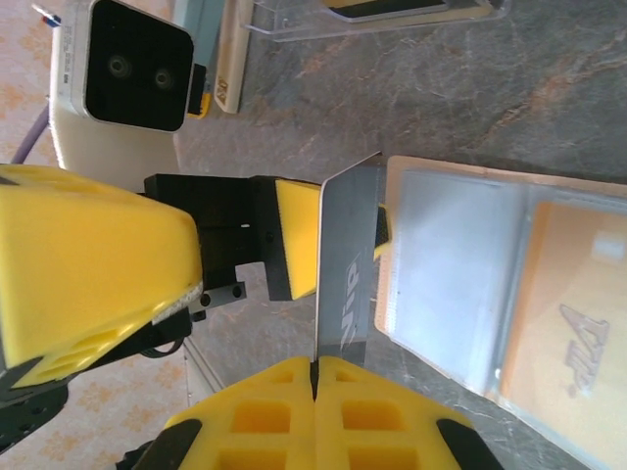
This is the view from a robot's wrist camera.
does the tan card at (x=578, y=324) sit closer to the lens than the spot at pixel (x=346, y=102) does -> Yes.
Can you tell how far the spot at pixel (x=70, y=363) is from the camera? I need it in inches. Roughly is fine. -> 3in.
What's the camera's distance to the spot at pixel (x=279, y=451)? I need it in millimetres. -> 56mm, roughly.
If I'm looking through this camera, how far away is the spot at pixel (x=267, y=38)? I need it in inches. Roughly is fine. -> Close to 12in.
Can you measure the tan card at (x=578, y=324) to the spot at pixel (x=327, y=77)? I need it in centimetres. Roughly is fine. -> Somewhere around 20cm.
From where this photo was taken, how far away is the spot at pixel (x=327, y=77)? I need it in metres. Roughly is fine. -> Roughly 0.25m.
